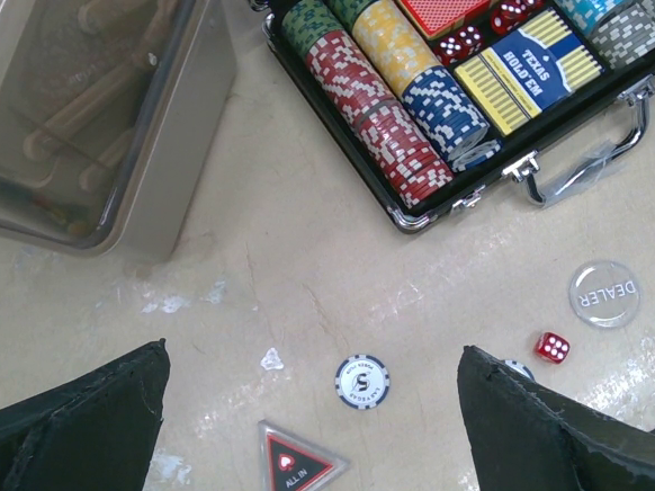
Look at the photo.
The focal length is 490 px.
### Could you tell me the width of the blue-and-yellow card deck?
0.064 meters

### Longest visible extent of the blue-and-yellow card deck?
0.090 meters

### Where along the depth axis is the red die at x=552, y=349, counting from the camera?
0.344 meters

### Find the distance between the blue-and-yellow card deck at x=539, y=64 and the red die at x=552, y=349.
0.212 meters

